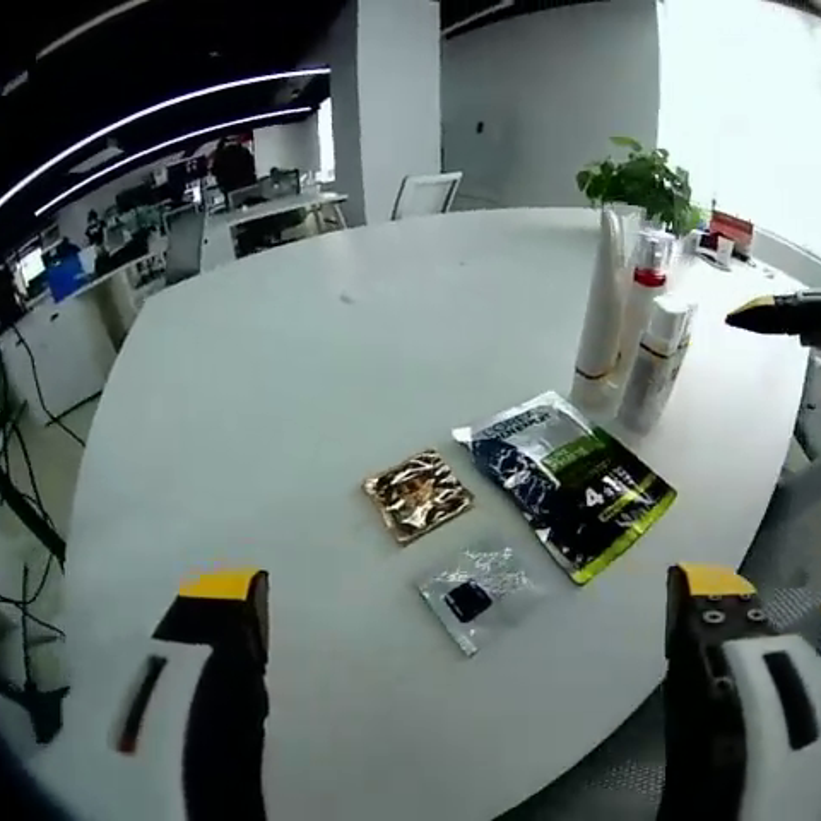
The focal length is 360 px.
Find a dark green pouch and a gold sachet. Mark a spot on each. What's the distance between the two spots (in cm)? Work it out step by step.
Dark green pouch: at (570, 483), depth ≈ 25.7 cm
Gold sachet: at (419, 493), depth ≈ 25.8 cm
Difference across the image ≈ 11.3 cm
Depth difference = 25.8 - 25.7 = 0.1 cm
Distance = √(difference across the image² + depth difference²) = √(11.3² + 0.1²) = 11.3 cm
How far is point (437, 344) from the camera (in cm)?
42.2
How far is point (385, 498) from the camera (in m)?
0.254
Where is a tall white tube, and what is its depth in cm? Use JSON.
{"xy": [602, 300], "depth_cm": 26.5}
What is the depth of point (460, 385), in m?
0.358
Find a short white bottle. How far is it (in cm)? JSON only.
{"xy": [655, 363], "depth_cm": 25.8}
